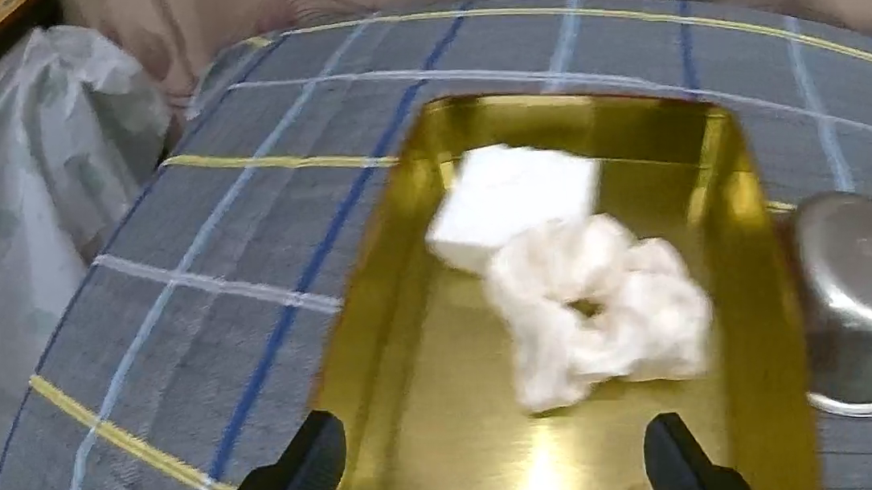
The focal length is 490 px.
Is the cloth at pixel 651,323 sitting left or right of the steel bowl at pixel 865,275 in the photo? Answer: left
From the camera's view, does the steel bowl at pixel 865,275 sit to the right or to the left of the white block at pixel 503,193? Answer: right
is the cloth at pixel 651,323 too wide for a gripper opening of 0.14m? Return a boolean. Answer: false
If someone slid the white block at pixel 503,193 over to the cloth at pixel 651,323, would it travel up or down in the frame? Answer: down
in the picture, is the white block at pixel 503,193 down or up relative to the steel bowl at pixel 865,275? Answer: up
